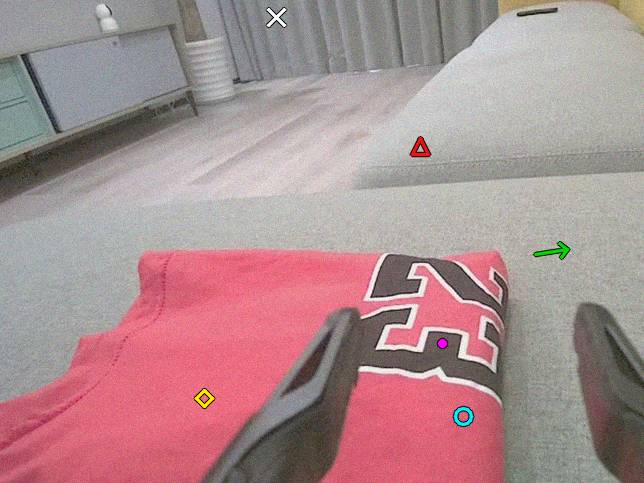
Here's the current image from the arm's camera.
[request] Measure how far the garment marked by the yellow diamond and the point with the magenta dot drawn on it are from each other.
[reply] About 9.4cm
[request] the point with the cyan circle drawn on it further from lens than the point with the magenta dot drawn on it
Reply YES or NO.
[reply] NO
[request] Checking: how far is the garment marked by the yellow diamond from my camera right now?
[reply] About 21.5cm
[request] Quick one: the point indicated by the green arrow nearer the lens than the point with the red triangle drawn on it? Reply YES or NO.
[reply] YES
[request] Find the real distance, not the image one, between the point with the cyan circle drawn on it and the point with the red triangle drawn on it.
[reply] About 57.4cm
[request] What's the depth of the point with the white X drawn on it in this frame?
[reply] About 409.0cm
